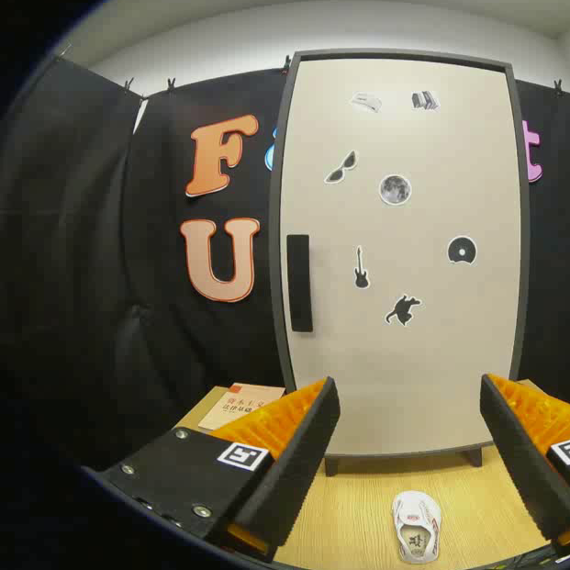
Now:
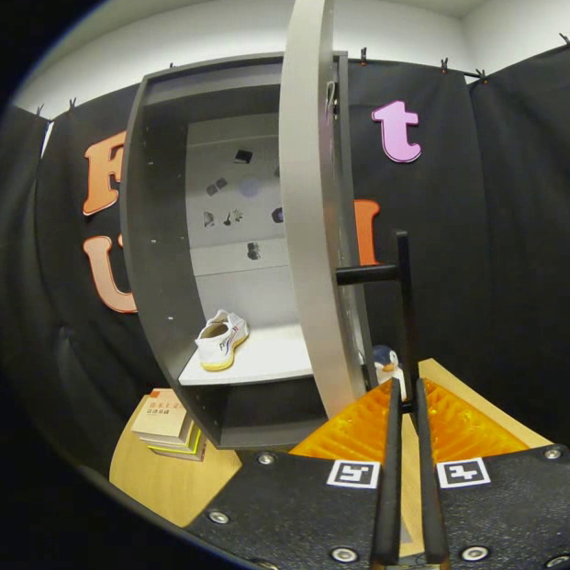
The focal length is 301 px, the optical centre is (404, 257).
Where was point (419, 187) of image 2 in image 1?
[539, 208]
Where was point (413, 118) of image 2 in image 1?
[535, 138]
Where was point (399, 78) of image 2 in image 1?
[519, 97]
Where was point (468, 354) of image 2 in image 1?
[563, 375]
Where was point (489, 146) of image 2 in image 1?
out of view
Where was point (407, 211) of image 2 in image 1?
hidden
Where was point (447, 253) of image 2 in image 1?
[562, 274]
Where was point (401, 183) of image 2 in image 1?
hidden
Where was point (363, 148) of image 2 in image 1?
hidden
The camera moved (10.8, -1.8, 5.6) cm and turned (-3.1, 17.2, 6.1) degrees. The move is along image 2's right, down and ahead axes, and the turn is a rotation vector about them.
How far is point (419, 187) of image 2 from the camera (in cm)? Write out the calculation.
Match in image 1: (539, 208)
Lens distortion: too large to triangulate
Depth by eye ≈ 104.3 cm
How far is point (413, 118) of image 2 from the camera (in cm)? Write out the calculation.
Match in image 1: (535, 138)
Lens distortion: too large to triangulate
Depth by eye ≈ 100.9 cm
